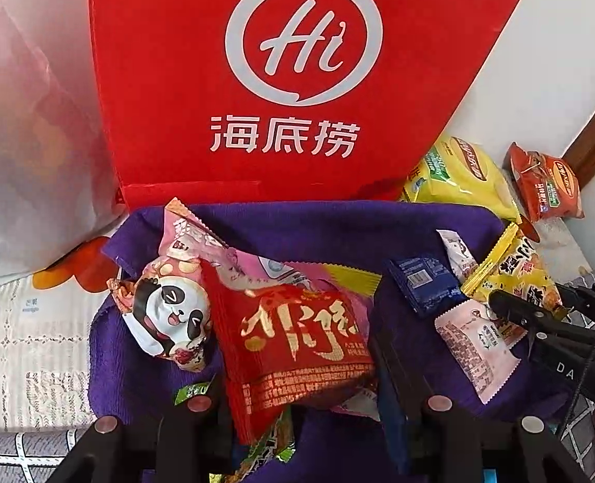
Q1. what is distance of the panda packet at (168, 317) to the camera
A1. 14.6 centimetres

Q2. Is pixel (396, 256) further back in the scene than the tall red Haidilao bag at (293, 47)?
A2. yes

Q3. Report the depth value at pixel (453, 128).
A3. 35.5 centimetres

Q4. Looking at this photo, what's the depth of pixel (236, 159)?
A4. 20.1 centimetres

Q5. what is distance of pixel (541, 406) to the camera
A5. 16.5 centimetres

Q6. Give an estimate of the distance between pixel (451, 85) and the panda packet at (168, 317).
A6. 21.5 centimetres

